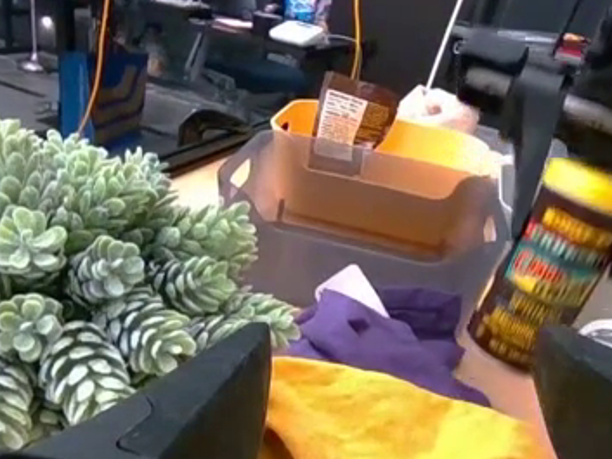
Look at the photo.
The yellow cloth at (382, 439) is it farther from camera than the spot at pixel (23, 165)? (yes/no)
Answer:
Yes
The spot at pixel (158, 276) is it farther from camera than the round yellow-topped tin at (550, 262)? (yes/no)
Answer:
No
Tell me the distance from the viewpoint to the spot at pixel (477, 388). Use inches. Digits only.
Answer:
13.6
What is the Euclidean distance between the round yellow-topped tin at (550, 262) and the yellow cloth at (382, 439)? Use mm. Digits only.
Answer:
120
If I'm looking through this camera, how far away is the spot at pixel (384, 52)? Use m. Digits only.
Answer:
2.607
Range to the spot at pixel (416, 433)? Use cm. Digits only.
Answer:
24.9
